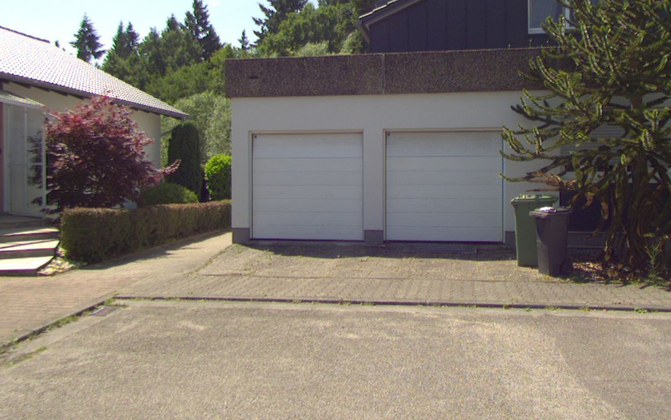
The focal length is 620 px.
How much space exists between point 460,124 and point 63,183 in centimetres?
837

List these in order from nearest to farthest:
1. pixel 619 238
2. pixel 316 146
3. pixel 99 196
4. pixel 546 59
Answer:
pixel 619 238
pixel 546 59
pixel 316 146
pixel 99 196

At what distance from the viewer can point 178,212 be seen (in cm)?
1527

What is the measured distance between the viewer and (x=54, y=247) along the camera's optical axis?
430 inches

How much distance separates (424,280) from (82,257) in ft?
20.0

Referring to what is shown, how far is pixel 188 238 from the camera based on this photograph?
52.5 ft

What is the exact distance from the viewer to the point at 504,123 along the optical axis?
1079 cm

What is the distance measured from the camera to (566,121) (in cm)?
1051

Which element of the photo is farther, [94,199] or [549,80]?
[94,199]

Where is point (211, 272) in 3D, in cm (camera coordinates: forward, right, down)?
(961, -191, 92)

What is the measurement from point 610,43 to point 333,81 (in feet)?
16.6

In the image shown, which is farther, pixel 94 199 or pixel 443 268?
pixel 94 199

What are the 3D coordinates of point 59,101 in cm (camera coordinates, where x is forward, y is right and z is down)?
(1640, -735, -279)

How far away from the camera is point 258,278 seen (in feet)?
29.4

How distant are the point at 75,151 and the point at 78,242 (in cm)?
266

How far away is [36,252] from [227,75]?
469 cm

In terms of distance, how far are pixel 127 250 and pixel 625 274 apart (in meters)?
9.16

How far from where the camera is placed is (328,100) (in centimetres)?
1198

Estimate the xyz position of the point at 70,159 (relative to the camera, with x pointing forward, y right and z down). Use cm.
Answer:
(1251, -534, -98)

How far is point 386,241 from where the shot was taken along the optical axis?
11976mm

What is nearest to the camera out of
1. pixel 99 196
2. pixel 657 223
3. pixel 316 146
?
pixel 657 223

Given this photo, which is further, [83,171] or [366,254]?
[83,171]

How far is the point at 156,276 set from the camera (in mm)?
9397
